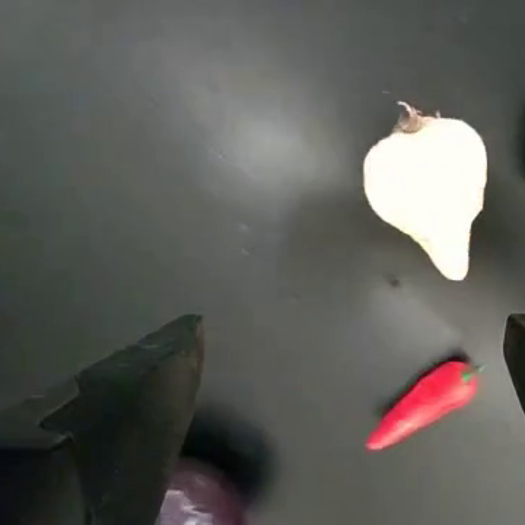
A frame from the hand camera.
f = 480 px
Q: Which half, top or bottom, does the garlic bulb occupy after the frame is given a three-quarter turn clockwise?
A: Top
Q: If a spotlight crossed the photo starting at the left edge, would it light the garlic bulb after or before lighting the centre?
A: After
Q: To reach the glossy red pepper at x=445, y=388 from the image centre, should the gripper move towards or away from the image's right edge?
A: Towards
